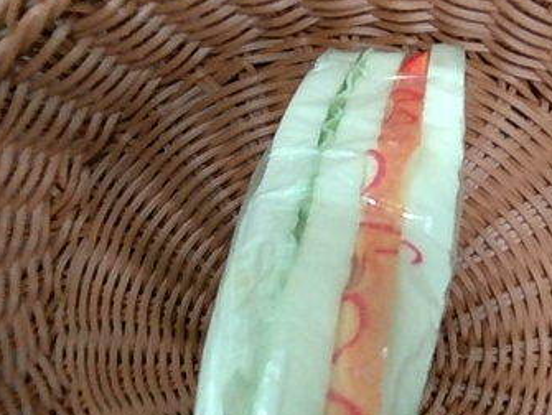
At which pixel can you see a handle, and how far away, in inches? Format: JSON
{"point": null, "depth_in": null}

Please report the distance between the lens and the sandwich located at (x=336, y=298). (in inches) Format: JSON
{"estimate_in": 5.4}

